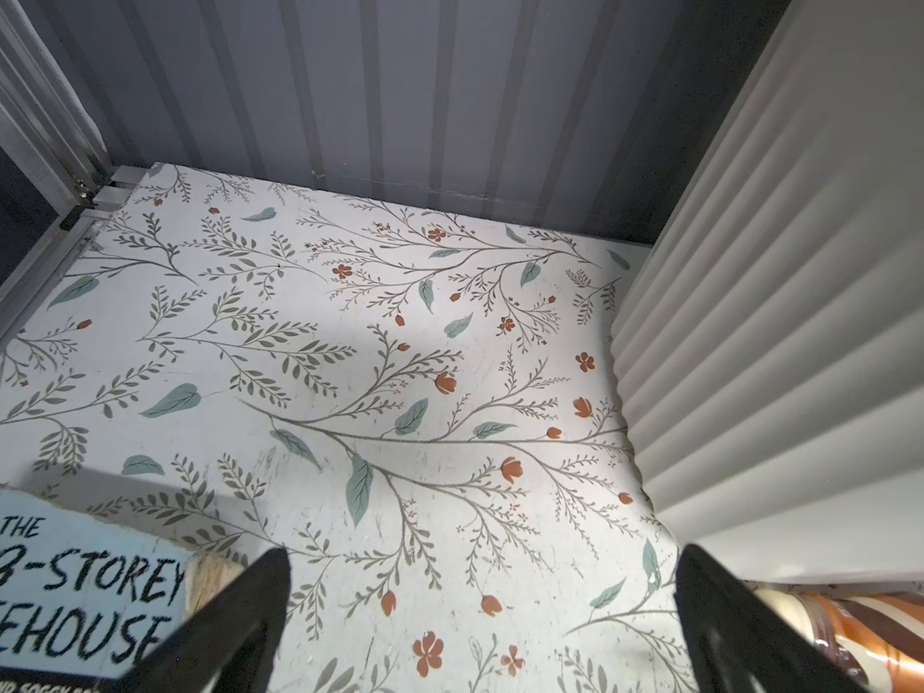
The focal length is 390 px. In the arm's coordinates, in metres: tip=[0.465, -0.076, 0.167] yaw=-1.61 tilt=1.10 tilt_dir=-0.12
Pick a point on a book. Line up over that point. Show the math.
Book: at (45, 600)
Where the gripper would land: (434, 615)
Offset right in the picture ≈ -0.172 m
Offset up in the picture ≈ 0.003 m
Picture right, in the arm's axes = (cos(yaw), sin(yaw)) = (cos(-1.61), sin(-1.61)) = (-0.039, -0.999)
Picture up, in the arm's axes = (-sin(yaw), cos(yaw)) = (0.999, -0.039)
Move = offset right · picture right + offset up · picture up = -0.172 · (-0.039, -0.999) + 0.003 · (0.999, -0.039) = (0.010, 0.172) m
Goal = tip + move = (0.465, -0.076) + (0.010, 0.172) = (0.475, 0.096) m
Distance to move = √(0.010² + 0.172²) = 0.172 m
Lined up before the move (within 0.02 m)? 0.172 ≥ 0.02, so no
